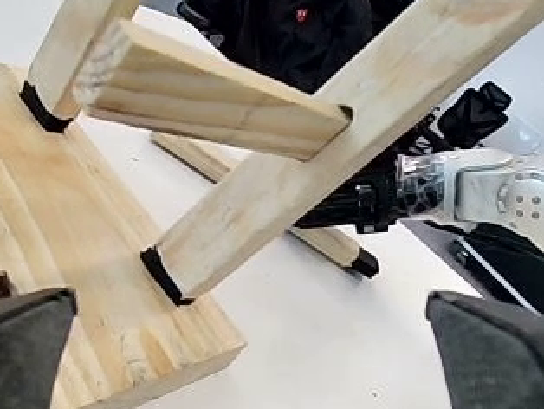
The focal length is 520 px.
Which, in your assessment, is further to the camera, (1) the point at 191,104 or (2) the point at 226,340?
(2) the point at 226,340

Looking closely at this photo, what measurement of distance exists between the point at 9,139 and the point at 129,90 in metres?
0.164

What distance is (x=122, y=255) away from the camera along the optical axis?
0.266 meters

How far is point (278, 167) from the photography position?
0.249m

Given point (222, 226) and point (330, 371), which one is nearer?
point (222, 226)

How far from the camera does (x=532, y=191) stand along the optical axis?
405 mm

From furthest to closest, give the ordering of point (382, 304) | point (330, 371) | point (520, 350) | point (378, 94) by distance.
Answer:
point (382, 304) → point (330, 371) → point (378, 94) → point (520, 350)

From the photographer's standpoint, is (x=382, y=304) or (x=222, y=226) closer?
(x=222, y=226)

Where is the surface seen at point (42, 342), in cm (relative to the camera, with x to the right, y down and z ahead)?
(-3.7, 2.2, 8.0)

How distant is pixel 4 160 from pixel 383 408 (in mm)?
292

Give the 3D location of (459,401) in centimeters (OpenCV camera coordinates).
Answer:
(3.1, 3.2, 8.6)

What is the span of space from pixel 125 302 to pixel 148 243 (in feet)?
0.180

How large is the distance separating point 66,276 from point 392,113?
0.519 ft

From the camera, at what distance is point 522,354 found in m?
0.067

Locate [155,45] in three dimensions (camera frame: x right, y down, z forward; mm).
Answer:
(-33, -44, 148)

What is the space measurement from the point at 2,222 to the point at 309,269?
0.286m

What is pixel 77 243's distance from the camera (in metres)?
0.251

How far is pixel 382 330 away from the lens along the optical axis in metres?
0.464

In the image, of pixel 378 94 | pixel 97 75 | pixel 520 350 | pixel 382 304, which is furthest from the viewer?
pixel 382 304

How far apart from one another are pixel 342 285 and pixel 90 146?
10.23 inches

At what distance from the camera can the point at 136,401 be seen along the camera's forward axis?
0.731ft

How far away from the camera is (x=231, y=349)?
26.9 cm

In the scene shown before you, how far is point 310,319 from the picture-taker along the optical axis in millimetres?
397
